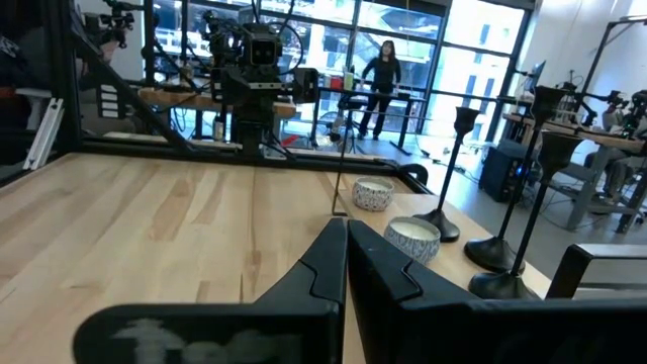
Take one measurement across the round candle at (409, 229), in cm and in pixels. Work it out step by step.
Physical span ≈ 5.1 cm
Edge pixels: (392, 224), (435, 238)
Apparent span = sqrt((435 - 392)^2 + (238 - 224)^2) = 45 px
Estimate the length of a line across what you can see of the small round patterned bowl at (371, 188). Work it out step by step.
Physical span ≈ 6.0 cm
Edge pixels: (352, 190), (392, 198)
Apparent span = sqrt((392 - 352)^2 + (198 - 190)^2) = 41 px
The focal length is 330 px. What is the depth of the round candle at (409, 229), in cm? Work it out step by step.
Depth = focal length * physical span / apparent span = 330 * 5.1 / 45 = 37.4 cm
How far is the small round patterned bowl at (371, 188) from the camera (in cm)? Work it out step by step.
Depth = focal length * physical span / apparent span = 330 * 6.0 / 41 = 48.3 cm
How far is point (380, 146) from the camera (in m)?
3.991
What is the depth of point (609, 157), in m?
2.780
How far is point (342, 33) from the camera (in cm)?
399.2
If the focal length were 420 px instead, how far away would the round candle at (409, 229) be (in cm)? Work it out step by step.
Depth = focal length * physical span / apparent span = 420 * 5.1 / 45 = 47.6 cm
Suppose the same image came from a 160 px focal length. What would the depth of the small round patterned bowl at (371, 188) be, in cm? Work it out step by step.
Depth = focal length * physical span / apparent span = 160 * 6.0 / 41 = 23.4 cm
